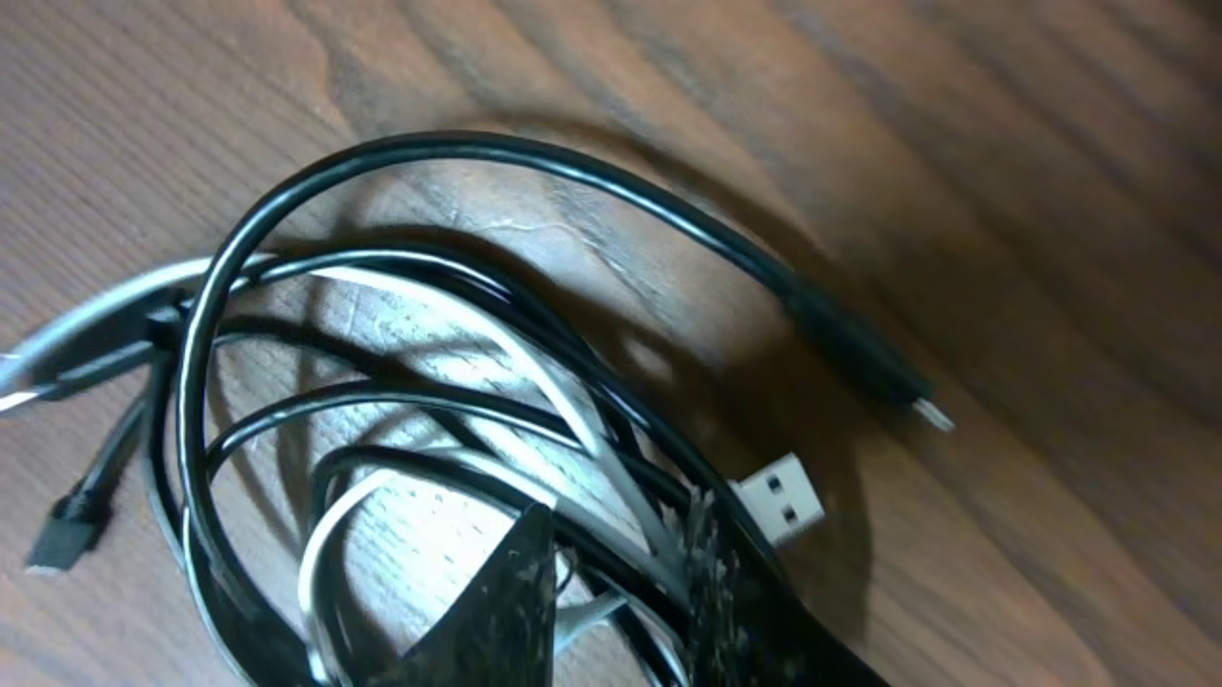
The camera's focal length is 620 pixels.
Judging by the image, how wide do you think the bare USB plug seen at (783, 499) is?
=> In reality, the bare USB plug seen at (783, 499) is 1.1 cm wide.
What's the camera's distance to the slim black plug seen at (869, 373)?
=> The slim black plug seen at (869, 373) appears at a camera distance of 10.1 cm.
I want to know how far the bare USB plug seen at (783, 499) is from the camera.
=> The camera sees the bare USB plug seen at (783, 499) at a depth of 10.4 cm.
